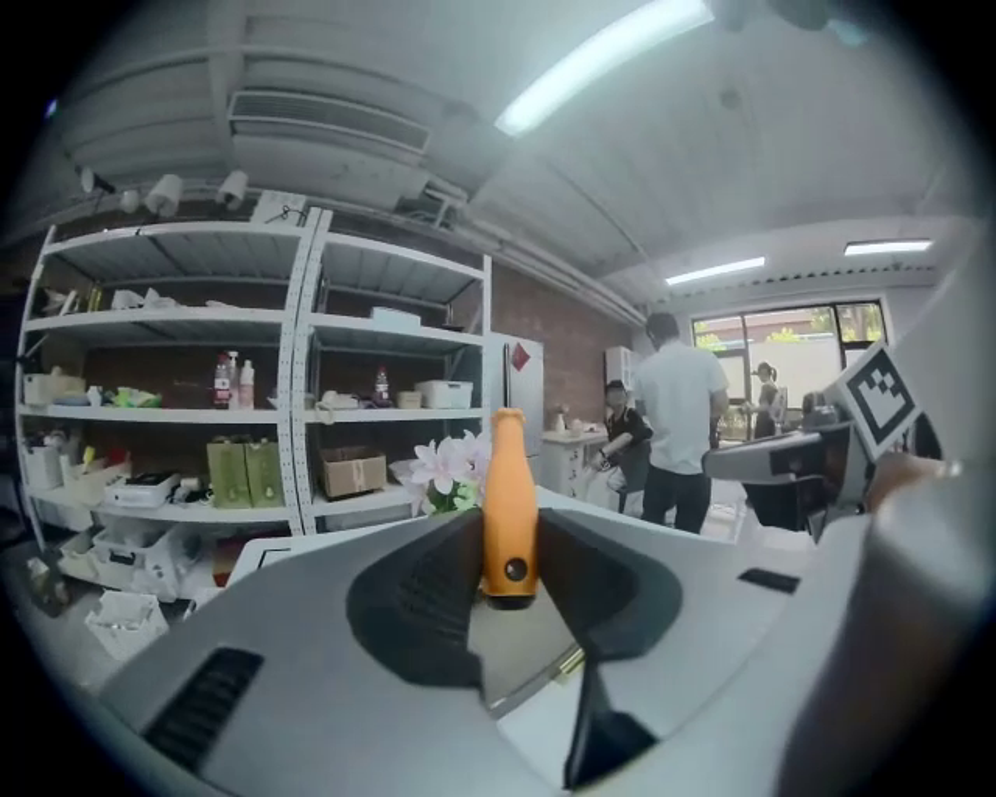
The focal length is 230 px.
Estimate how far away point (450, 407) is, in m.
1.23
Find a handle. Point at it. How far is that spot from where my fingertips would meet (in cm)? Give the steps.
Where the fingertips would meet: at (516, 505), depth ≈ 11.0 cm
Handle: at (508, 505), depth ≈ 9.8 cm
Ahead = object depth - fingertip depth = 9.8 - 11.0 = -1.2 cm
Right of the fingertips ≈ -0.5 cm
Down from the fingertips ≈ -0.6 cm
Straight-line distance = sqrt(ahead^2 + right^2 + down^2) = sqrt((-1.2)^2 + (-0.5)^2 + (-0.6)^2) = 1.4 cm
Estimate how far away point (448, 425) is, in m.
1.80
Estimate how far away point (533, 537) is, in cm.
9.4
